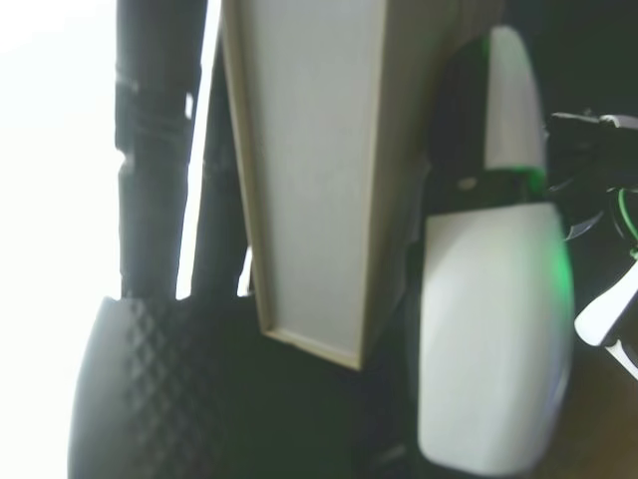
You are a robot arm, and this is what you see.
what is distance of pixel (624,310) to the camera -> 17.9 in
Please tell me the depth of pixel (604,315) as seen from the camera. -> 18.6 in
